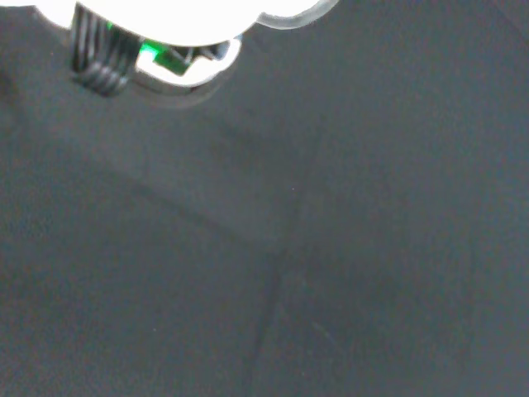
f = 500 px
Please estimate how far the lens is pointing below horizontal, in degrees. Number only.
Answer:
54
